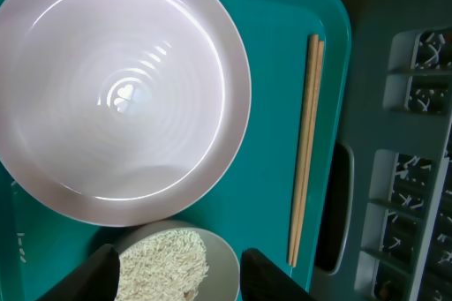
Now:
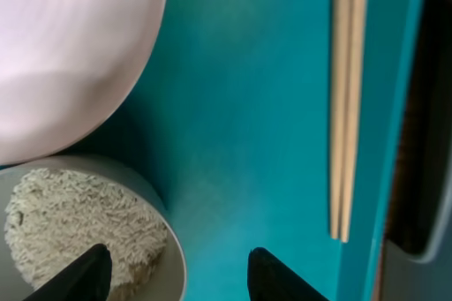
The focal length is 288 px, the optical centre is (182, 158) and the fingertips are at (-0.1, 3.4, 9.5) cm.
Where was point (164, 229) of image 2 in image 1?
[206, 265]
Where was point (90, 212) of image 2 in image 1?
[166, 256]
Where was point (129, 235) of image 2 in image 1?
[186, 271]
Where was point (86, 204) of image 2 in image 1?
[163, 251]
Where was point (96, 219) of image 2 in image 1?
[169, 261]
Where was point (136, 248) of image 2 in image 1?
[189, 280]
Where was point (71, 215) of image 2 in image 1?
[152, 259]
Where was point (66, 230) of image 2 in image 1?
[147, 270]
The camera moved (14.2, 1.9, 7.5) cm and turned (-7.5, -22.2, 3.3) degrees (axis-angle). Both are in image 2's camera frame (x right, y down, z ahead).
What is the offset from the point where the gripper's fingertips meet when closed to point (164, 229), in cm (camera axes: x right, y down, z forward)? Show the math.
Same point in image 1: (206, 265)
Lens distortion: small
Without the rotation = (206, 265) rotated by (7.5, 22.2, -3.3) degrees = (331, 228)
Shift in x = 331 − 164 = 167 px
Pixels from centre = 331 − 182 = 149 px
Depth = (focal length × move right − pixels from centre × move ahead) ÷ shift = (288 × 14.2 − 149 × 7.5) ÷ 167 = (4089.6 − 1117.5) ÷ 167 = 2972.1 ÷ 167 = 17.8 cm
Right of the camera = (x − centre x) × depth ÷ focal length = (164 − 182) × 17.8 ÷ 288 = -1.1 cm
Down from the camera = (y − centre y) × depth ÷ focal length = (229 − 158) × 17.8 ÷ 288 = 4.4 cm
From the fingertips = (right, down, depth) − fingertips = (-1.1, 4.4, 17.8) − (-0.1, 3.4, 9.5) = (-1.0, 1.0, 8.3) cm
Is that point where the fingertips would close? no
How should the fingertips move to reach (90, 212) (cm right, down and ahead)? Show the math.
Same point in image 1: (166, 256)
Lens distortion: small
Without the rotation = (166, 256) rotated by (7.5, 22.2, -3.3) degrees = (285, 217)
Shift in x = 285 − 90 = 195 px
Pixels from centre = 285 − 182 = 103 px
Depth = (focal length × move right − pixels from centre × move ahead) ÷ shift = (288 × 14.2 − 103 × 7.5) ÷ 195 = (4089.6 − 772.5) ÷ 195 = 3317.1 ÷ 195 = 17.0 cm
Right of the camera = (x − centre x) × depth ÷ focal length = (90 − 182) × 17.0 ÷ 288 = -5.4 cm
Down from the camera = (y − centre y) × depth ÷ focal length = (212 − 158) × 17.0 ÷ 288 = 3.2 cm
From the fingertips = (right, down, depth) − fingertips = (-5.4, 3.2, 17.0) − (-0.1, 3.4, 9.5) = (-5.3, -0.2, 7.5) cm
Is that point where the fingertips would close? no
